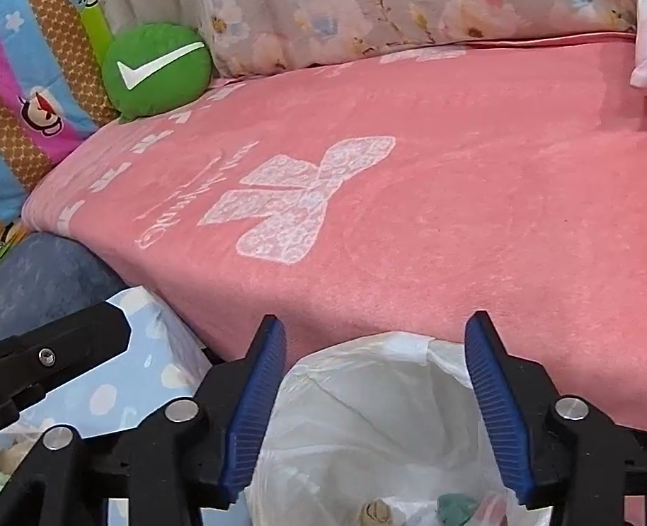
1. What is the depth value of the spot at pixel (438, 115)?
24.8 in
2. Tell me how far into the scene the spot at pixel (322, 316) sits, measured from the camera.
17.4 in
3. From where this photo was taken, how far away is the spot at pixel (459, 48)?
32.7 in
